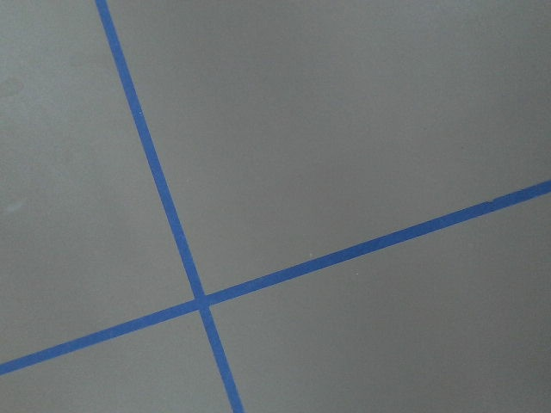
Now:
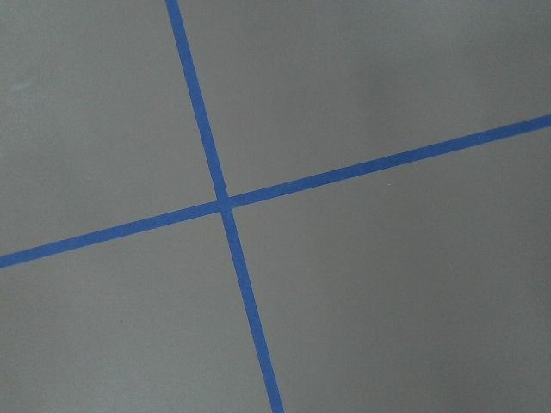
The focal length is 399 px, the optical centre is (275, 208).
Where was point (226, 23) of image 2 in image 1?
[191, 133]
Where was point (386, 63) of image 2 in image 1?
[345, 156]
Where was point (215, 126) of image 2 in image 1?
[188, 230]
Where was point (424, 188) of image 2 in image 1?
[393, 275]
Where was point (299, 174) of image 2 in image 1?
[269, 269]
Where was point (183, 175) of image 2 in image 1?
[162, 278]
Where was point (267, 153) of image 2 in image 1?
[238, 251]
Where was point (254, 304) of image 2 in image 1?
[237, 397]
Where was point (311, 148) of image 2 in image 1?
[279, 243]
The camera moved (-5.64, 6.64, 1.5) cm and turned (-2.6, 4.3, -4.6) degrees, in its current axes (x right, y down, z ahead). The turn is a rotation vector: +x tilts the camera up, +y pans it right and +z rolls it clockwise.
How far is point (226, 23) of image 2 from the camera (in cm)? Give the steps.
Same point in image 1: (191, 133)
Lens distortion: small
Corrected for the turn = (191, 133) rotated by (2.6, -4.3, 4.6) degrees = (165, 105)
Disparity in y = 105 - 23 = 82 px
Pixels from centre = 105 - 208 = -103 px
Depth = (focal length * move down - pixels from centre * move ahead) / disparity = (399 * 6.64 - (-103) * 1.5) / 82 = (2649.36 - (-154.5)) / 82 = 2803.86 / 82 = 34.2 cm
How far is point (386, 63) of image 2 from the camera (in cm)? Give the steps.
Same point in image 1: (345, 156)
Lens distortion: small
Corrected for the turn = (345, 156) rotated by (2.6, -4.3, 4.6) degrees = (320, 143)
Disparity in y = 143 - 63 = 80 px
Pixels from centre = 143 - 208 = -65 px
Depth = (focal length * move down - pixels from centre * move ahead) / disparity = (399 * 6.64 - (-65) * 1.5) / 80 = (2649.36 - (-97.5)) / 80 = 2746.86 / 80 = 34.3 cm
